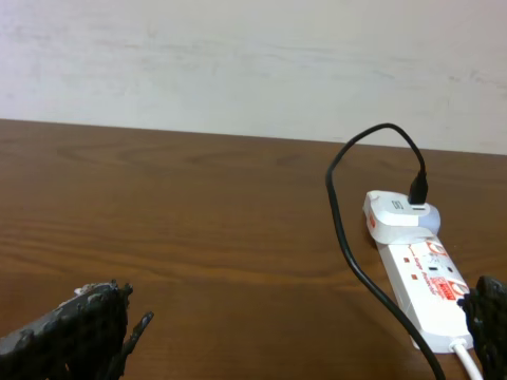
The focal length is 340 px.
how long is the white adapter
About 6.2 inches.

